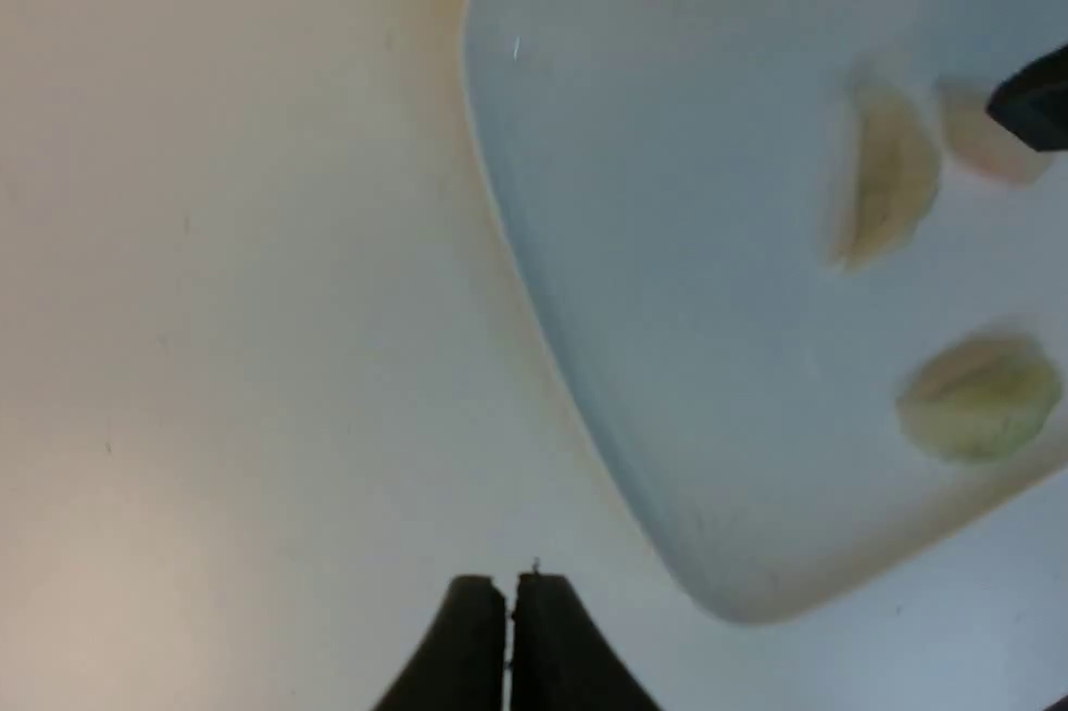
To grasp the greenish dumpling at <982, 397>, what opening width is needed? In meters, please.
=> about 0.056 m
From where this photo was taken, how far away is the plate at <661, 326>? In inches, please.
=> about 13.1 in
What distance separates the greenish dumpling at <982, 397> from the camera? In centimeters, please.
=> about 34.2 cm
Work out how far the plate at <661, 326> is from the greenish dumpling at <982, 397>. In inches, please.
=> about 4.5 in
